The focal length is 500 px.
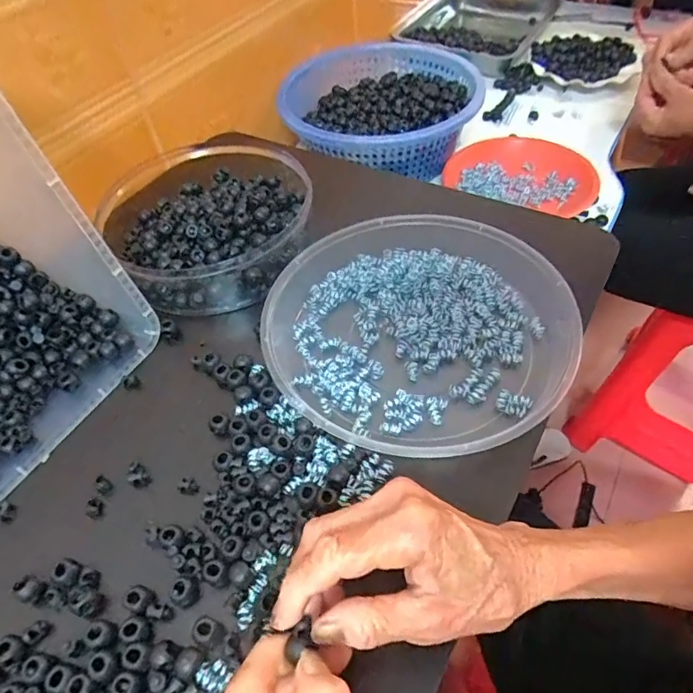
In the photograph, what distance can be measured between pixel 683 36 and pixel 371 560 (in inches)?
29.40

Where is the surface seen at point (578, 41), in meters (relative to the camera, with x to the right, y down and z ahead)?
(0.403, -0.532, 0.876)

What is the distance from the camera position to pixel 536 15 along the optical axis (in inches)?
40.65

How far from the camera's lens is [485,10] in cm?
107.0

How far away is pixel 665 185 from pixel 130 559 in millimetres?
889

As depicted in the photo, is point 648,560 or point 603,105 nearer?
point 648,560

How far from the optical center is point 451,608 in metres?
0.234

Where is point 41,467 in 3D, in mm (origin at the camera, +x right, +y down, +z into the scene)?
(-223, 88, 366)

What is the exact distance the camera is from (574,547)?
270 mm

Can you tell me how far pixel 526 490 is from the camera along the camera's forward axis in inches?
41.02

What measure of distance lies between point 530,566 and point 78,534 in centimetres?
30.5

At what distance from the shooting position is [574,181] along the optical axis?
0.672 meters

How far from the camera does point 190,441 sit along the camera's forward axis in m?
0.421

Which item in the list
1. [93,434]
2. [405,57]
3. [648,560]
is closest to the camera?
[648,560]

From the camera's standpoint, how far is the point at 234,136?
0.653 metres

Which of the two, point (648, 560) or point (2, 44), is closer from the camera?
point (648, 560)

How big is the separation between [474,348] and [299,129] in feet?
1.363

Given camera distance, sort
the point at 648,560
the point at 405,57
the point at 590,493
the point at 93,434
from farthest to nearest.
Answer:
the point at 590,493 > the point at 405,57 > the point at 93,434 > the point at 648,560

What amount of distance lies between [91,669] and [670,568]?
1.054 ft

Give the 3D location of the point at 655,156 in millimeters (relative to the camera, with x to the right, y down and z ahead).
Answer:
(517, -318, 841)

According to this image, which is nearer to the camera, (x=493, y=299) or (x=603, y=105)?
(x=493, y=299)

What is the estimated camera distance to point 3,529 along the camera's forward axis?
1.120ft

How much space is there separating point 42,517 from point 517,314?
1.268ft
